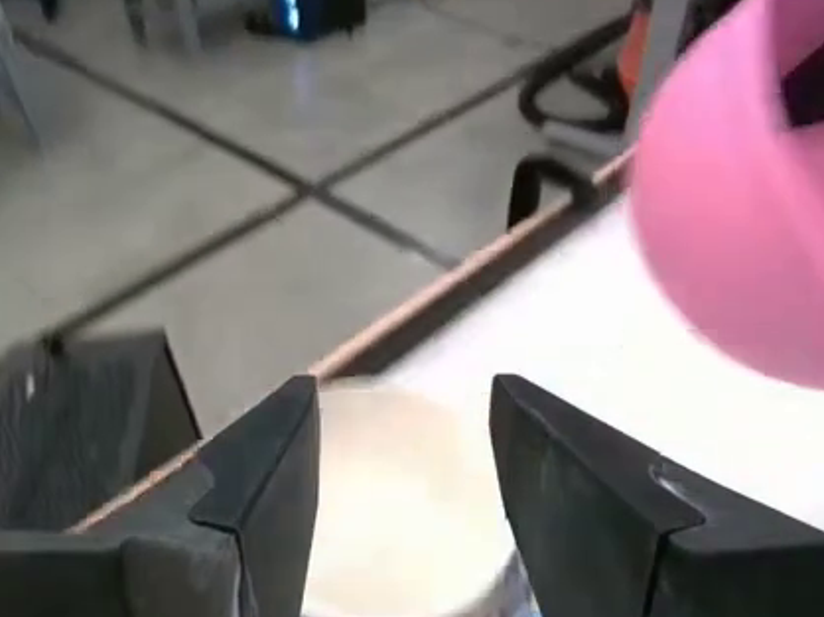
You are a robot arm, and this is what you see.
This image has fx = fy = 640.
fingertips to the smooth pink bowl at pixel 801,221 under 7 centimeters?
no

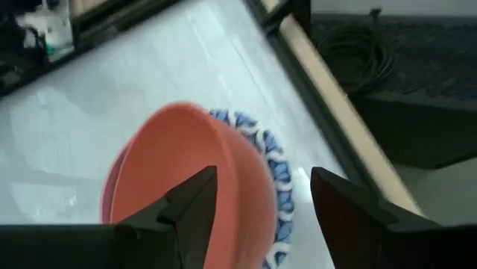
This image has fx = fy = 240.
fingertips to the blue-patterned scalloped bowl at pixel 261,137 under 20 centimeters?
yes

